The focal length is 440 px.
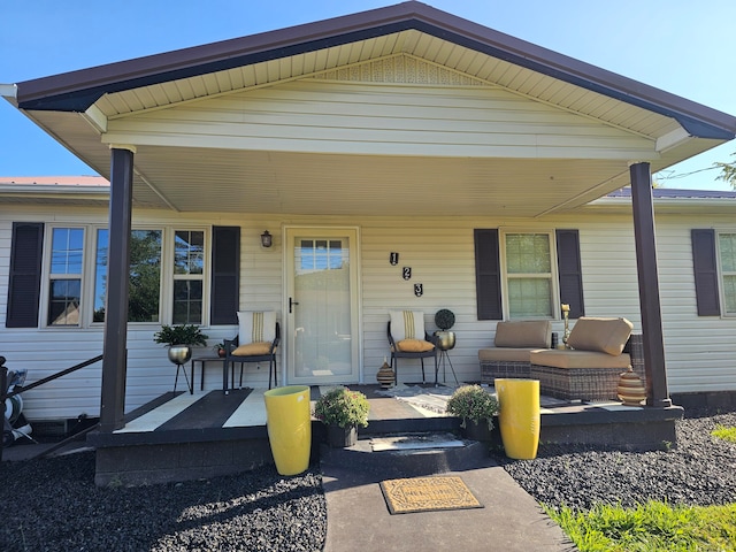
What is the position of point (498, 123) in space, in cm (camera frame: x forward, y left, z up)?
(382, -113, 132)

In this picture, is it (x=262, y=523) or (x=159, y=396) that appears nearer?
(x=262, y=523)

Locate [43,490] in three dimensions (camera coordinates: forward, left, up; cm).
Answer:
(325, 239, -158)

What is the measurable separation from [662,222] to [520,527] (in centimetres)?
555

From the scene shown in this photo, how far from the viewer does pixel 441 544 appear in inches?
84.6

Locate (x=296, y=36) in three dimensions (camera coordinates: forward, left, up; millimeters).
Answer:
(3164, 516, 1722)

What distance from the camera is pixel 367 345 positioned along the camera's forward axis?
5660 mm

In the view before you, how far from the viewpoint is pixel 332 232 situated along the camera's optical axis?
579 centimetres

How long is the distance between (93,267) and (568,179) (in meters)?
5.49

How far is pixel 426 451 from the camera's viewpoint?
305 centimetres

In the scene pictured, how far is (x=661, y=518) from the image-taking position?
8.09 ft

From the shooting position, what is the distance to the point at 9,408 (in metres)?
4.79

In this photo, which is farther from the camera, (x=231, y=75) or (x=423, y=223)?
(x=423, y=223)

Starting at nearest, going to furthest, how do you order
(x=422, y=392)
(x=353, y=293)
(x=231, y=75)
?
1. (x=231, y=75)
2. (x=422, y=392)
3. (x=353, y=293)

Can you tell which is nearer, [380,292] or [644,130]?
[644,130]

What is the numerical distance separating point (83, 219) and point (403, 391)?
432 cm

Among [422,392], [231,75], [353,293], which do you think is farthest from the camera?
[353,293]

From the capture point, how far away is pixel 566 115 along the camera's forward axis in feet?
12.8

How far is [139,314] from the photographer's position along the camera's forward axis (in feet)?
17.5

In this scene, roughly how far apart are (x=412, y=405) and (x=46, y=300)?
14.5 feet

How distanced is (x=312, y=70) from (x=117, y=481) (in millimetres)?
3449

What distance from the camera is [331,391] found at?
3.30 metres

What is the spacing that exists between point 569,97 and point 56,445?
565 cm
